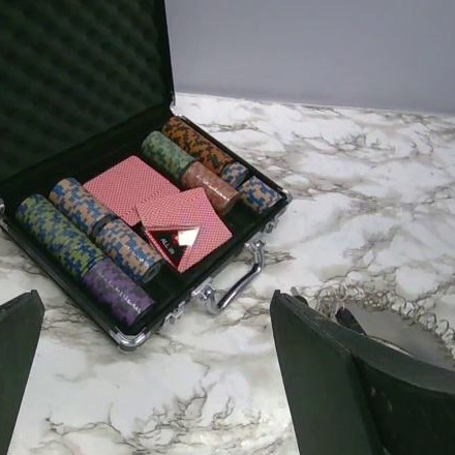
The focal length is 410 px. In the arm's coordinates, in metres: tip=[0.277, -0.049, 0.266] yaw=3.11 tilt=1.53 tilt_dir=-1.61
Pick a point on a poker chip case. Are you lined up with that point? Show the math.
Poker chip case: at (47, 83)
Spot straight below the gripper: (104, 449)
Offset right in the image: about -0.105 m
Offset up in the image: about 0.335 m
Image right, in the arm's axes = (cos(yaw), sin(yaw)) = (cos(3.11), sin(3.11)) = (-1.000, 0.032)
Image up, in the arm's axes = (-sin(yaw), cos(yaw)) = (-0.032, -1.000)
Move = offset right * image right + offset up * image up = -0.105 * (-1.000, 0.032) + 0.335 * (-0.032, -1.000) = (0.094, -0.338) m
Target = tip + move = (0.277, -0.049) + (0.094, -0.338) = (0.371, -0.387) m
Distance to move = sqrt(0.094^2 + (-0.338)^2) = 0.351 m
Lined up (within 0.02 m)? 0.351 >= 0.02, so no
